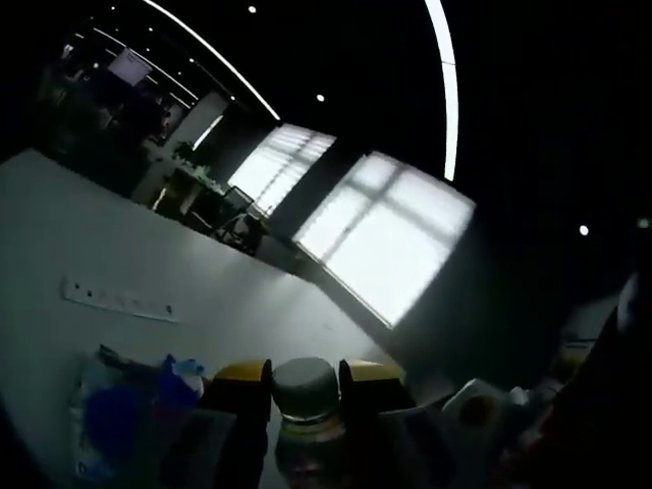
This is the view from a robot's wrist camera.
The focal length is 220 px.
Estimate, in the real 3D scene, the distance from point <156, 219> to point <432, 354>. (in m) Round it.
2.5
How far from point <494, 270> is point <327, 150>? (in m) Round it.
2.9
In this picture, how far from the camera is point <409, 182>? (in m) Round it.
2.5
